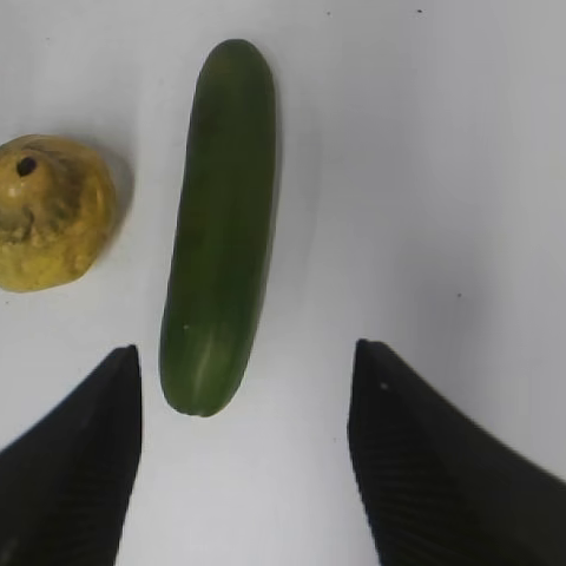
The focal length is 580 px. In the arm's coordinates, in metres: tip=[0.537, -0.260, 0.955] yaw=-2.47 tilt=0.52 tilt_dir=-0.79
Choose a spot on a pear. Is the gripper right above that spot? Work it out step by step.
Pear: at (28, 212)
Where the gripper would land: (260, 342)
Error right in the picture ≈ -0.087 m
Error up in the picture ≈ 0.054 m
Picture right, in the arm's axes = (cos(yaw), sin(yaw)) = (cos(-2.47), sin(-2.47)) = (-0.783, -0.622)
Picture up, in the arm's axes = (-sin(yaw), cos(yaw)) = (0.622, -0.783)
Move = error right × picture right + error up × picture up = -0.087 × (-0.783, -0.622) + 0.054 × (0.622, -0.783) = (0.102, 0.012) m
Goal = tip + move = (0.537, -0.260) + (0.102, 0.012) = (0.639, -0.248) m
Length of the move = √(0.102² + 0.012²) = 0.103 m
Lined up (within 0.02 m)? 0.103 ≥ 0.02, so no
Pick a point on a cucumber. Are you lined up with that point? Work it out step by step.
Cucumber: at (221, 224)
Where the gripper would land: (260, 342)
Error right in the picture ≈ -0.016 m
Error up in the picture ≈ 0.054 m
Picture right, in the arm's axes = (cos(yaw), sin(yaw)) = (cos(-2.47), sin(-2.47)) = (-0.783, -0.622)
Picture up, in the arm's axes = (-sin(yaw), cos(yaw)) = (0.622, -0.783)
Move = error right × picture right + error up × picture up = -0.016 × (-0.783, -0.622) + 0.054 × (0.622, -0.783) = (0.046, -0.032) m
Goal = tip + move = (0.537, -0.260) + (0.046, -0.032) = (0.583, -0.292) m
Length of the move = √(0.046² + (-0.032)²) = 0.056 m
Lined up (within 0.02 m)? 0.056 ≥ 0.02, so no
